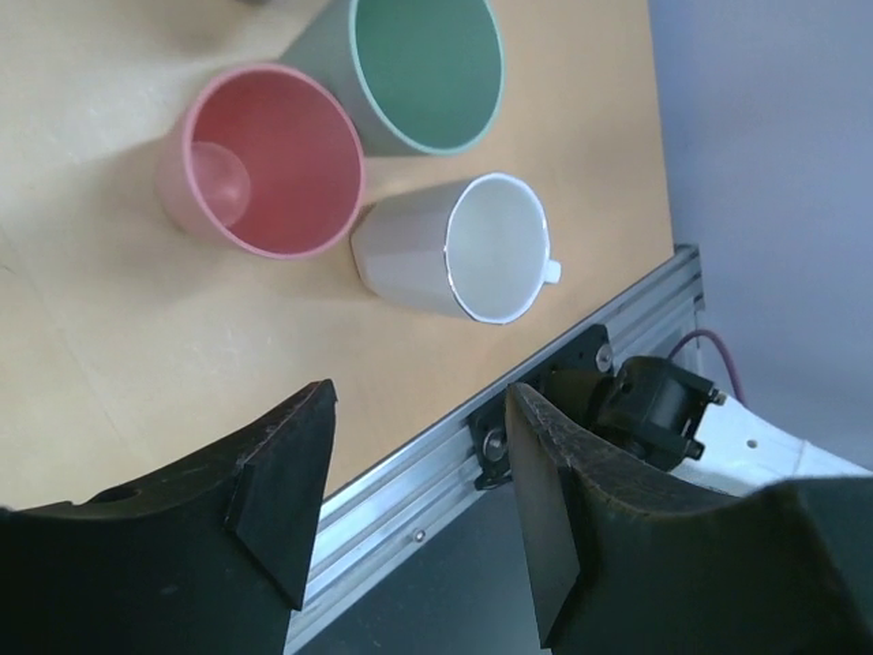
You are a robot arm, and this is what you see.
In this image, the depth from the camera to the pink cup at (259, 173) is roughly 29 cm.
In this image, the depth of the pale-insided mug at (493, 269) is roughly 33 cm.
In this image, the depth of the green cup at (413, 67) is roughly 28 cm.
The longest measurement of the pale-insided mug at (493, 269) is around 12 cm.
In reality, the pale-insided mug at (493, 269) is 7 cm wide.
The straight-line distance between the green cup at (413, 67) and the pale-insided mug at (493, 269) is 12 cm.
